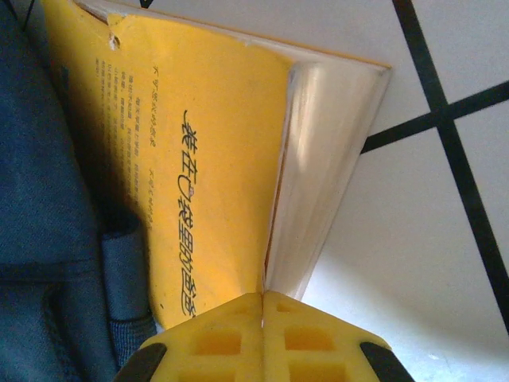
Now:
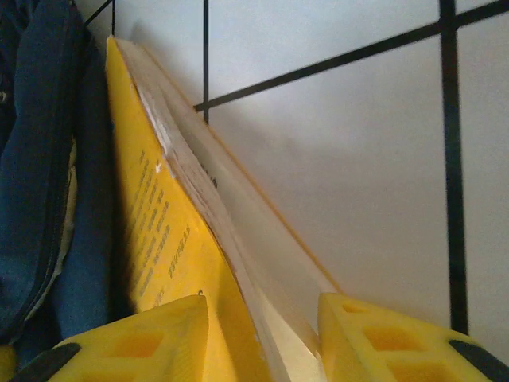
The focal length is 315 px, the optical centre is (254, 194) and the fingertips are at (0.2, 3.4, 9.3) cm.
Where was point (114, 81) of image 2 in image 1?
[52, 25]
